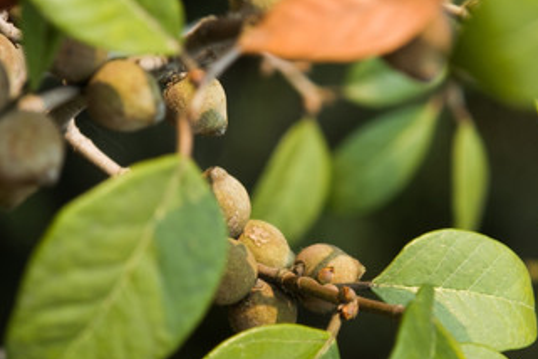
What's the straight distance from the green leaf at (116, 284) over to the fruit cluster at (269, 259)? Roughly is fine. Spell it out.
three inches
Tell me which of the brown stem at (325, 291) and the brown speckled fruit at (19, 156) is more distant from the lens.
the brown stem
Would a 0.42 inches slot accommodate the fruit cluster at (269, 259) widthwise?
no
